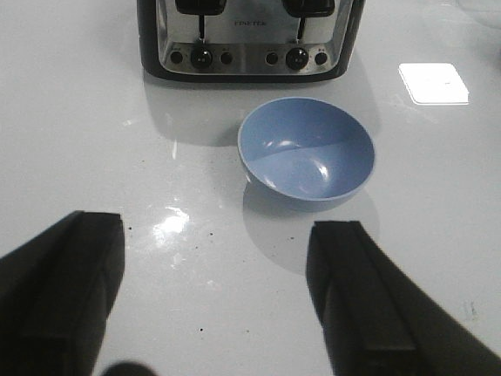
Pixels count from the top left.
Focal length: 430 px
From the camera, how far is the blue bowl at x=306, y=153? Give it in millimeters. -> 474 millimeters
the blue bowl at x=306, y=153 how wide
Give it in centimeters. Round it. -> 13 centimeters
